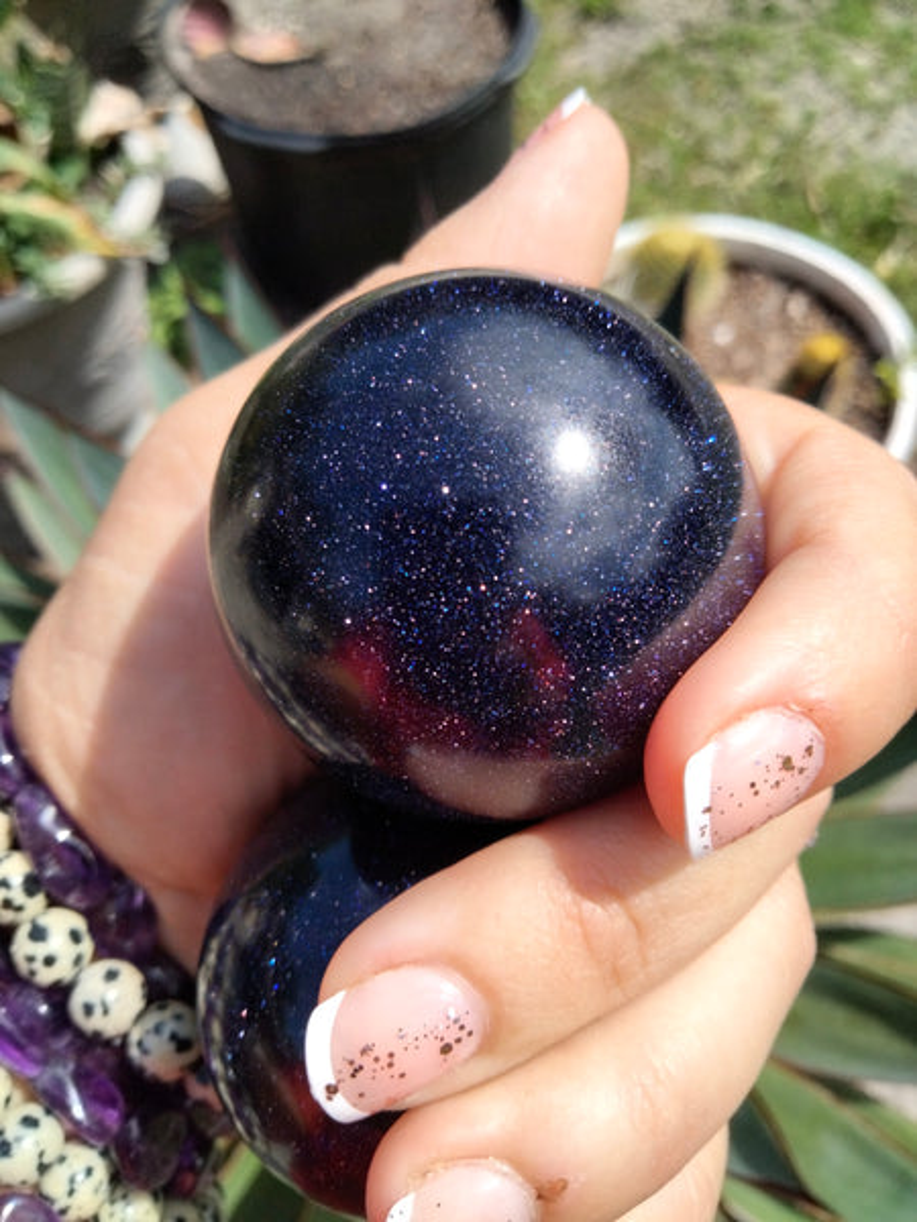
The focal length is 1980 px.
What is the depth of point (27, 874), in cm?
20.4
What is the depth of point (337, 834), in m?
0.18
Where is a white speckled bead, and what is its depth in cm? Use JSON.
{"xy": [51, 948], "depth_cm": 20.1}
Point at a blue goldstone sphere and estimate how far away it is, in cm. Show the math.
Position in the image: (479, 540)
Edges: (341, 772), (618, 304)
Span in the image = √((618 − 341)² + (772 − 304)²) = 544 px
True span ≈ 4.4 cm
Distance = focal length × true span / span in the image = 1980 × 4.4 / 544 = 16.0 cm
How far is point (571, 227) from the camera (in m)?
0.21
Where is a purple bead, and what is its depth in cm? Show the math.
Position in the image: (60, 850)
Edges: (21, 789), (94, 905)
Span in the image = √((94 − 21)² + (905 − 789)²) = 137 px
True span ≈ 1.4 cm
Distance = focal length × true span / span in the image = 1980 × 1.4 / 137 = 20.2 cm
